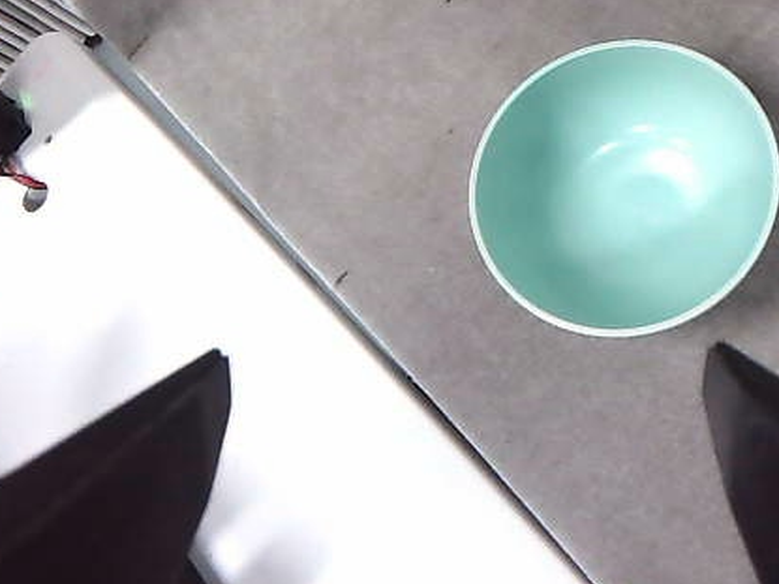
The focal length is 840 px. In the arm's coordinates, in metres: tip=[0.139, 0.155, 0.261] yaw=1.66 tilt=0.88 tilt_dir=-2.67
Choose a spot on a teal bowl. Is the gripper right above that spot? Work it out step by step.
Teal bowl: at (626, 183)
Spot straight below the gripper: (720, 487)
Offset right in the image ≈ -0.024 m
Offset up in the image ≈ 0.126 m
Image right, in the arm's axes = (cos(yaw), sin(yaw)) = (cos(1.66), sin(1.66)) = (-0.089, 0.996)
Image up, in the arm's axes = (-sin(yaw), cos(yaw)) = (-0.996, -0.089)
Move = offset right × image right + offset up × image up = -0.024 × (-0.089, 0.996) + 0.126 × (-0.996, -0.089) = (-0.123, -0.035) m
New position = tip + move = (0.139, 0.155) + (-0.123, -0.035) = (0.016, 0.120) m
Distance to move = √((-0.123)² + (-0.035)²) = 0.128 m
Lined up (within 0.02 m)? 0.128 ≥ 0.02, so no
